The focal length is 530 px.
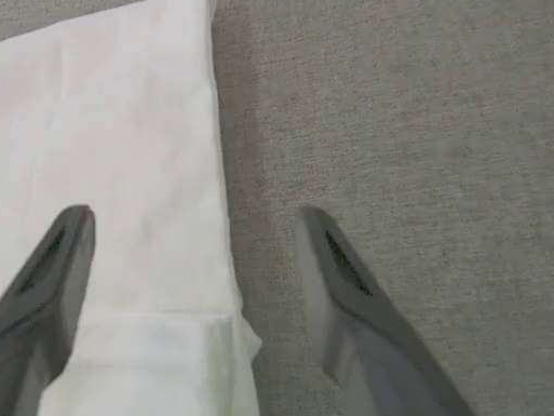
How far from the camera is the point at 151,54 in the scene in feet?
0.71

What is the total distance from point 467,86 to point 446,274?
70 mm

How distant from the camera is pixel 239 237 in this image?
195 mm

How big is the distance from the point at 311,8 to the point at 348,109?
5.6 cm

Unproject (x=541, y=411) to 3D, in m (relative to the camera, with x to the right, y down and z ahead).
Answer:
(0.072, 0.055, 0.164)

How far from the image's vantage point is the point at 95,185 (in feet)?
0.65

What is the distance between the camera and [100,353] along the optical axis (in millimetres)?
168

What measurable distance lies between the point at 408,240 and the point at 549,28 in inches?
3.86

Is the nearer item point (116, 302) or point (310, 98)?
point (116, 302)

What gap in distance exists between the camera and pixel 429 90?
20.4cm

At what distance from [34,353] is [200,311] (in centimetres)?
9.5

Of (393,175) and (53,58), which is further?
(53,58)

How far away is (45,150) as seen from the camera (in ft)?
0.70

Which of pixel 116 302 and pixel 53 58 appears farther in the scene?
pixel 53 58

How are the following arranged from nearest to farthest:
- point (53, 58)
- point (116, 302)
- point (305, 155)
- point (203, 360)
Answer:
point (203, 360)
point (116, 302)
point (305, 155)
point (53, 58)

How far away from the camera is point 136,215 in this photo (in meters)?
0.19

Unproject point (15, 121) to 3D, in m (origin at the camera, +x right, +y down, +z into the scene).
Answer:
(-0.119, -0.039, 0.226)

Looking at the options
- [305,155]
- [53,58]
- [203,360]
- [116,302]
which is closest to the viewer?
[203,360]

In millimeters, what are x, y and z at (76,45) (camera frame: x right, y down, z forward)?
(-92, -74, 229)

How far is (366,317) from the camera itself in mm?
84

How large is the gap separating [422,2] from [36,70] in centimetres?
17.3

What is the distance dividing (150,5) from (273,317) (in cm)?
14.4

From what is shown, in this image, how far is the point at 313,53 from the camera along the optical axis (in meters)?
0.22
